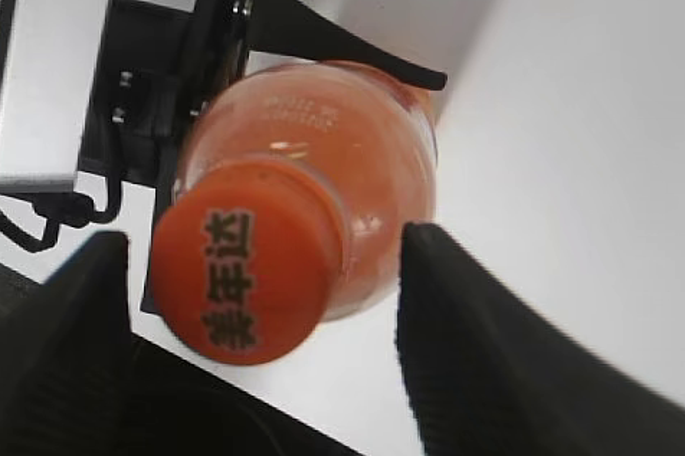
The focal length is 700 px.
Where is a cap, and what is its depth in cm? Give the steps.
Location: (248, 246)
Endpoints: (176, 334), (322, 187)
Apparent size = sqrt((322 - 176)^2 + (334 - 187)^2) = 207 px
True size ≈ 3.2 cm
Distance from the camera = focal length * true size / apparent size = 700 * 3.2 / 207 = 10.8 cm
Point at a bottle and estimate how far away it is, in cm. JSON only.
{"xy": [305, 170], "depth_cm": 11.4}
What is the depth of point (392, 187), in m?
0.138
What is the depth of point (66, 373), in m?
0.087
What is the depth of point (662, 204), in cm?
30.8
